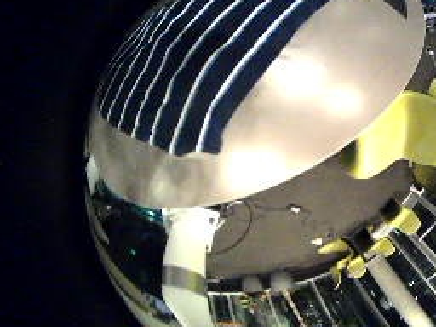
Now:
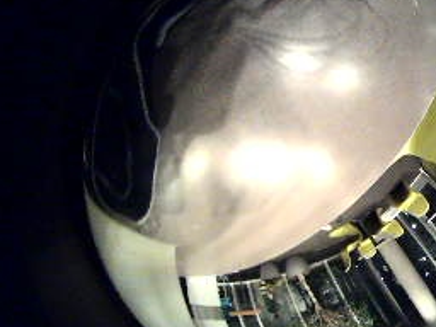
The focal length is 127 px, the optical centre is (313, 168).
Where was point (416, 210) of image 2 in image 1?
[407, 227]
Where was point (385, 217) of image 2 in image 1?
[376, 234]
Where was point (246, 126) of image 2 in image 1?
[342, 40]
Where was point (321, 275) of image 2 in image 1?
[305, 296]
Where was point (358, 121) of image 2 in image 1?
[375, 60]
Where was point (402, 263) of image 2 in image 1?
[393, 281]
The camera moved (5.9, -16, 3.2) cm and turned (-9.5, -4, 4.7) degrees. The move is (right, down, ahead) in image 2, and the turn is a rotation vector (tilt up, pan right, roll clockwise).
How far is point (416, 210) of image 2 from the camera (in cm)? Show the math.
Match in image 1: (407, 227)
Lens distortion: too large to triangulate
Depth ≈ 205.6 cm
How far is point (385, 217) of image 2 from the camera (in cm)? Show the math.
Match in image 1: (376, 234)
Lens distortion: too large to triangulate
Depth ≈ 300.7 cm
